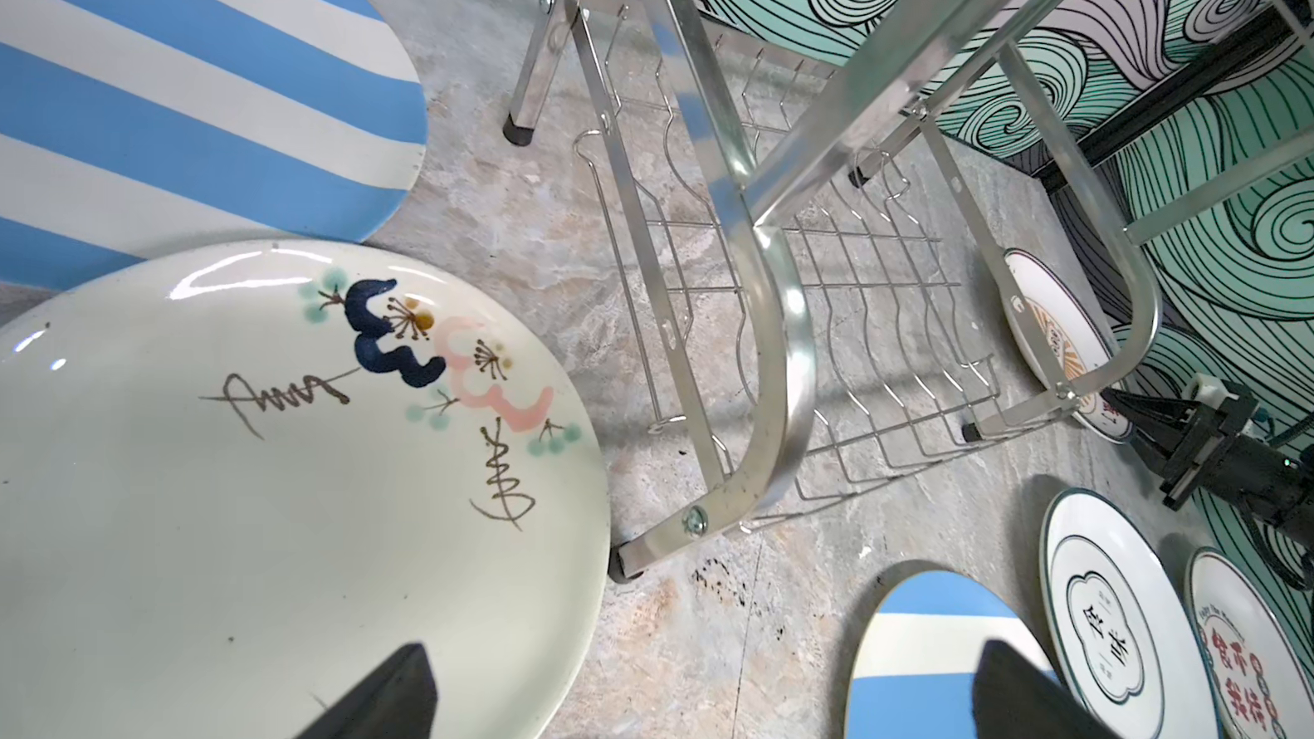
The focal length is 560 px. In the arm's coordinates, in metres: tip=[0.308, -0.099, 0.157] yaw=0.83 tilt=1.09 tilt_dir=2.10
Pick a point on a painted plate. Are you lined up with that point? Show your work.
Painted plate: at (263, 467)
Spot straight below the gripper: (503, 690)
Error right in the picture: about -0.091 m
Error up in the picture: about 0.062 m
Picture right, in the arm's axes = (cos(yaw), sin(yaw)) = (cos(0.83), sin(0.83)) = (0.675, 0.738)
Picture up, in the arm's axes = (-sin(yaw), cos(yaw)) = (-0.738, 0.675)
Move = error right * picture right + error up * picture up = -0.091 * (0.675, 0.738) + 0.062 * (-0.738, 0.675) = (-0.107, -0.025) m
Goal = tip + move = (0.308, -0.099) + (-0.107, -0.025) = (0.201, -0.124) m
Distance to move = sqrt((-0.107)^2 + (-0.025)^2) = 0.110 m
Lined up (within 0.02 m)? 0.110 >= 0.02, so no
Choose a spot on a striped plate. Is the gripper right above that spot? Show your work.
Striped plate: at (169, 93)
Spot straight below the gripper: (503, 690)
Error right in the picture: about -0.166 m
Error up in the picture: about 0.196 m
Picture right, in the arm's axes = (cos(yaw), sin(yaw)) = (cos(0.83), sin(0.83)) = (0.675, 0.738)
Picture up, in the arm's axes = (-sin(yaw), cos(yaw)) = (-0.738, 0.675)
Move = error right * picture right + error up * picture up = -0.166 * (0.675, 0.738) + 0.196 * (-0.738, 0.675) = (-0.257, 0.010) m
Goal = tip + move = (0.308, -0.099) + (-0.257, 0.010) = (0.051, -0.089) m
Distance to move = sqrt((-0.257)^2 + 0.010^2) = 0.257 m
Lined up (within 0.02 m)? 0.257 >= 0.02, so no
